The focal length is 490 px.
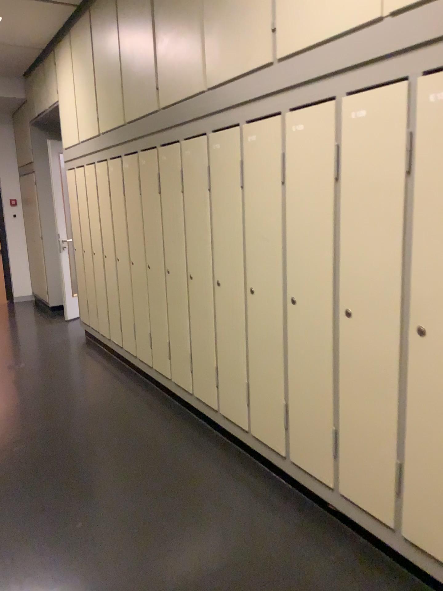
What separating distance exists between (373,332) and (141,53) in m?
2.45

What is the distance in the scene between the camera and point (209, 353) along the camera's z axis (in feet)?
9.43

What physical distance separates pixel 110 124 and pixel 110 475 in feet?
8.48

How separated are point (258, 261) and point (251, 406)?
78cm

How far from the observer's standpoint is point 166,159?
311 cm

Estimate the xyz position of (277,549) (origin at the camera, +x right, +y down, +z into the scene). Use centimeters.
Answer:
(23, 105, 197)

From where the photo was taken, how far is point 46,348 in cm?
484

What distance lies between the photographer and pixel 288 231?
2123 millimetres

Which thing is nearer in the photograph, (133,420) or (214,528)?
(214,528)

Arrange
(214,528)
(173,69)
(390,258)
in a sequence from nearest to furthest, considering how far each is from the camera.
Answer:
1. (390,258)
2. (214,528)
3. (173,69)

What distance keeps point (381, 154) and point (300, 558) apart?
1557 mm

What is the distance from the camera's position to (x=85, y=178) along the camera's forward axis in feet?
15.4

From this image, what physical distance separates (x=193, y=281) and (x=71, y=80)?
9.01 ft

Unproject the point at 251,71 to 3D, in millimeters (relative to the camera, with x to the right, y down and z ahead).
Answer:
(140, -982, 2203)

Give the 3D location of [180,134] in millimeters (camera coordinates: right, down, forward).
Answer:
(-241, -921, 2898)

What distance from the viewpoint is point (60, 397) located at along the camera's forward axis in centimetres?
363

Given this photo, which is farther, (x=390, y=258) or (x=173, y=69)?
(x=173, y=69)

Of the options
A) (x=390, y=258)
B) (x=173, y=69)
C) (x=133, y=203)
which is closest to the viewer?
(x=390, y=258)

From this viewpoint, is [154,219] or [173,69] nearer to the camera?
[173,69]

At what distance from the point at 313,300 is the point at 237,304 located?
58 cm

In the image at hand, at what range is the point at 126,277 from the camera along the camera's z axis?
3955 mm

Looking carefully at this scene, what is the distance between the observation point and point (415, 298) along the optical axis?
161cm

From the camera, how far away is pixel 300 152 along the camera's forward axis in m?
2.00
